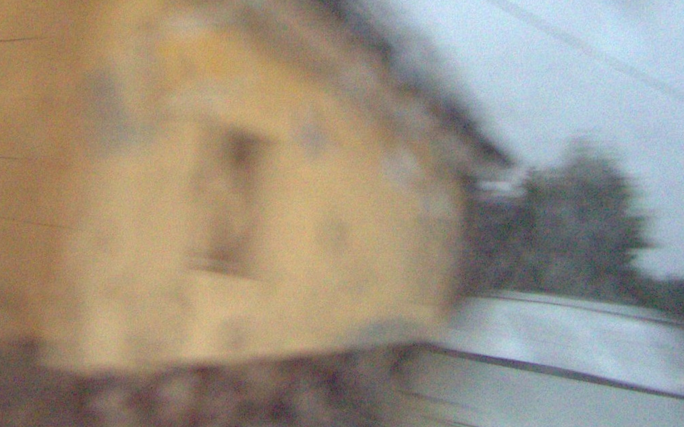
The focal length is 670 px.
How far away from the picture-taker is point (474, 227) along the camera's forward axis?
10865 millimetres

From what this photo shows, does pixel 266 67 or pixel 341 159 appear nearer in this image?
pixel 266 67

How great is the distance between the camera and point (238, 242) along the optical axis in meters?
4.95

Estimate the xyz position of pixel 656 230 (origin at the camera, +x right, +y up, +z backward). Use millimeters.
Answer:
(4998, -268, -11497)

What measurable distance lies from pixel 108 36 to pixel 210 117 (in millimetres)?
733

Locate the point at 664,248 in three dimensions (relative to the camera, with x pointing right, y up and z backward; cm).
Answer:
(515, -56, -1153)

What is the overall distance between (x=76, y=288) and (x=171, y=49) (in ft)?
4.11

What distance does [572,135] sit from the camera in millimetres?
11257

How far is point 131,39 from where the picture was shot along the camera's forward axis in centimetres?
307

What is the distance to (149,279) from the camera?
3627 mm

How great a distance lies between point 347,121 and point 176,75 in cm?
332

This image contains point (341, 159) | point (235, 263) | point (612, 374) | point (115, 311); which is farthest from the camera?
point (341, 159)

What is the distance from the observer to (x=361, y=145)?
6.43 meters

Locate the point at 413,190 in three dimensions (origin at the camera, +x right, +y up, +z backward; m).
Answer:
(0.80, 0.24, -7.82)

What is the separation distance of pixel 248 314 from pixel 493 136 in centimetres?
512

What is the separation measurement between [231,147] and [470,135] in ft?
18.0

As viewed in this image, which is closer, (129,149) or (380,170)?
(129,149)

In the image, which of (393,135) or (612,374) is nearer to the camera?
(612,374)

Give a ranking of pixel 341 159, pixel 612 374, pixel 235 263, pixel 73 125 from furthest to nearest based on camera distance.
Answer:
pixel 341 159, pixel 235 263, pixel 612 374, pixel 73 125

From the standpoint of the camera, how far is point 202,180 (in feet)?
11.6

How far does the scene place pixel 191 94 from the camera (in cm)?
298

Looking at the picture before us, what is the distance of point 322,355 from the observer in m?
5.89

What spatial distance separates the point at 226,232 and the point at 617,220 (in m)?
6.85
